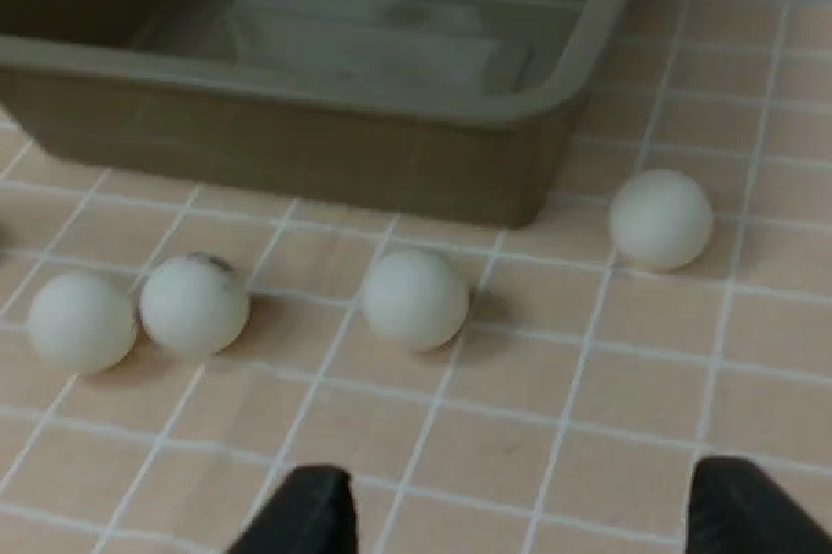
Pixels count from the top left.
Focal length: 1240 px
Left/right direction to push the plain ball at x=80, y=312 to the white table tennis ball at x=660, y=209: right.
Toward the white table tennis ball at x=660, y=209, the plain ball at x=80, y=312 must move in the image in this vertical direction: up.
